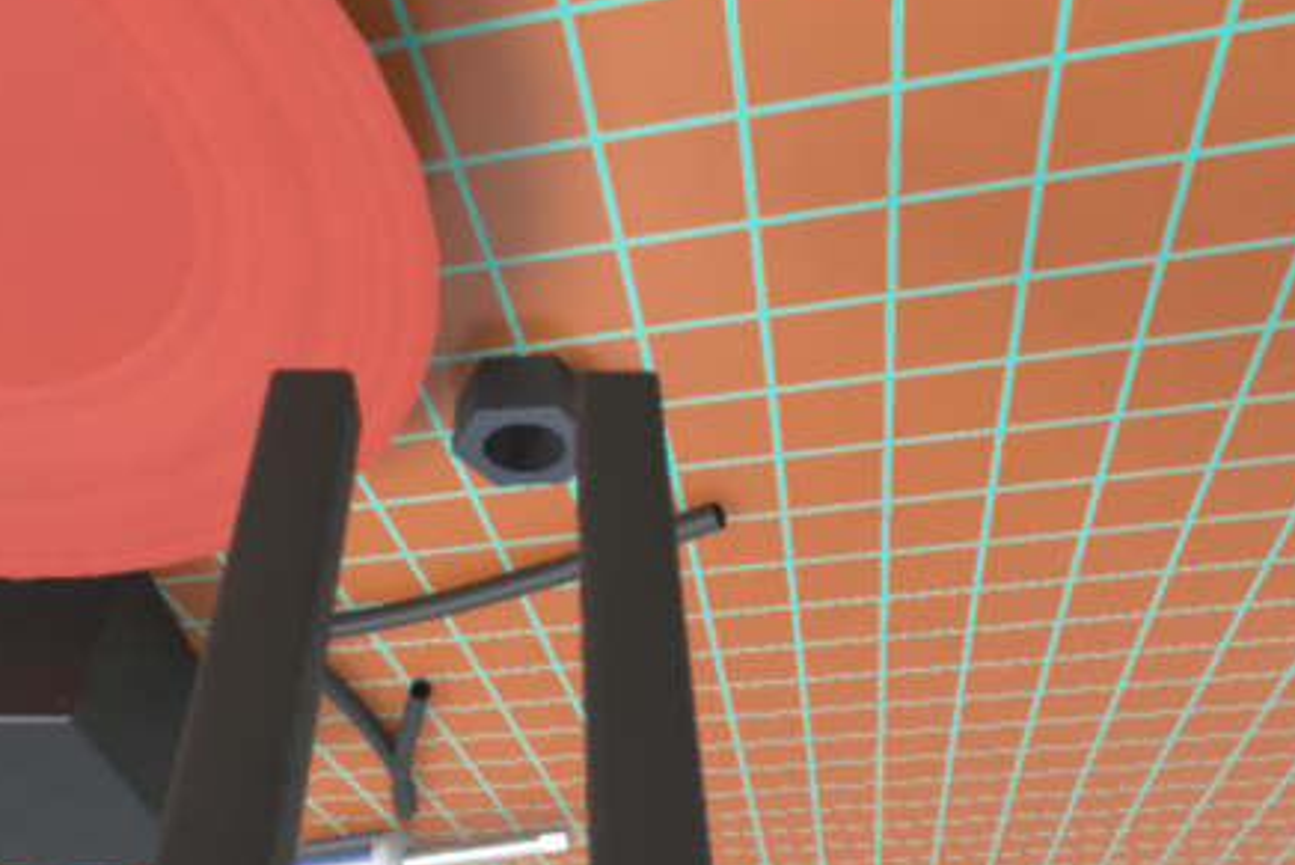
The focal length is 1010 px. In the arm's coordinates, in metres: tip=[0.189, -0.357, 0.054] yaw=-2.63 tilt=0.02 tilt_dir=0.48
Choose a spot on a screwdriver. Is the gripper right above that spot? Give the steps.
Screwdriver: pixel (396, 860)
Spot straight below the gripper: (495, 67)
Error right in the image ≈ -0.044 m
Error up in the image ≈ -0.348 m
Image right, in the arm's axes = (cos(yaw), sin(yaw)) = (cos(-2.63), sin(-2.63)) = (-0.872, -0.490)
Image up, in the arm's axes = (-sin(yaw), cos(yaw)) = (0.490, -0.872)
Move = error right · image right + error up · image up = -0.044 · (-0.872, -0.490) + (-0.348) · (0.490, -0.872) = (-0.132, 0.325) m
Target = tip + move = (0.189, -0.357) + (-0.132, 0.325) = (0.057, -0.032) m
Distance to move = √((-0.132)² + 0.325²) = 0.351 m
Lined up (within 0.02 m)? 0.351 ≥ 0.02, so no
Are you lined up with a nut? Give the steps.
Nut: pixel (509, 399)
Spot straight below the gripper: (495, 67)
Error right in the image ≈ 0.002 m
Error up in the image ≈ -0.065 m
Image right, in the arm's axes = (cos(yaw), sin(yaw)) = (cos(-2.63), sin(-2.63)) = (-0.872, -0.490)
Image up, in the arm's axes = (-sin(yaw), cos(yaw)) = (0.490, -0.872)
Move = error right · image right + error up · image up = 0.002 · (-0.872, -0.490) + (-0.065) · (0.490, -0.872) = (-0.034, 0.056) m
Target = tip + move = (0.189, -0.357) + (-0.034, 0.056) = (0.155, -0.301) m
Distance to move = √((-0.034)² + 0.056²) = 0.066 m
Lined up (within 0.02 m)? 0.066 ≥ 0.02, so no
